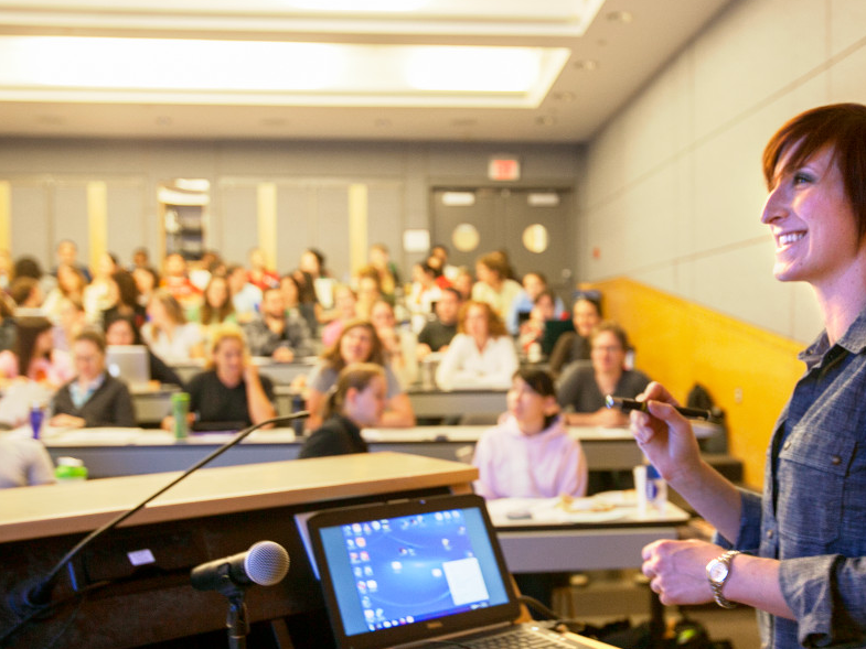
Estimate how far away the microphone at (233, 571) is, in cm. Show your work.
Edge pixels: (194, 589), (288, 552)
True size across the view ≈ 12.7 cm
Size in the image = sqrt((288 - 194)^2 + (589 - 552)^2) = 101 px
Focal length ≈ 880 px
Distance = focal length * true size / size in the image = 880 * 12.7 / 101 = 110.7 cm
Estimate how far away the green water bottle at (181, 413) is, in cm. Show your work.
Edge pixels: (180, 392), (180, 439)
True size across the view ≈ 26.7 cm
Size in the image = 439 - 392 = 47 px
Distance = focal length * true size / size in the image = 880 * 26.7 / 47 = 499.9 cm
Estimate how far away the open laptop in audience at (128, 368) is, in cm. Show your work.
Edge pixels: (106, 365), (149, 365)
True size across the view ≈ 30.3 cm
Size in the image = 149 - 106 = 43 px
Distance = focal length * true size / size in the image = 880 * 30.3 / 43 = 620.1 cm
